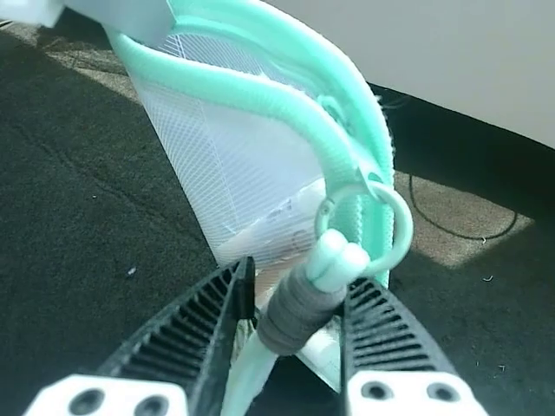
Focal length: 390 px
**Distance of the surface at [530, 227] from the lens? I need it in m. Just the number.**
0.36

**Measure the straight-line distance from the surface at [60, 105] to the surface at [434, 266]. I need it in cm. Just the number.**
46

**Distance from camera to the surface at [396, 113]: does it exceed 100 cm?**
No

